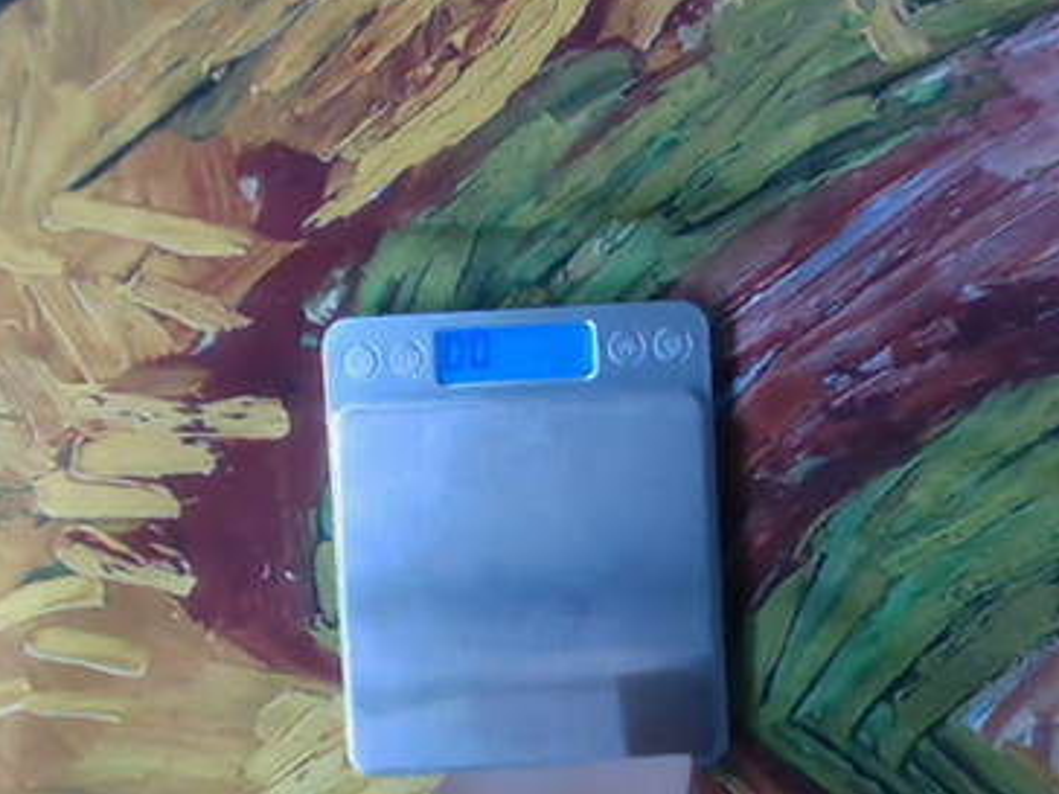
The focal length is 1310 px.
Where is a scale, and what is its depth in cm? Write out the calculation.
Pixel: (528, 577)
Opposite edges: (340, 548), (717, 529)
Apparent size = sqrt((717 - 340)^2 + (548 - 529)^2) = 377 px
Real size: about 9.9 cm
Distance from the camera = focal length * real size / apparent size = 1310 * 9.9 / 377 = 34.4 cm
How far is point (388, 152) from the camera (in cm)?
34.9
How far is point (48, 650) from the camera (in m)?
0.358
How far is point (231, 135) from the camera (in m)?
0.350
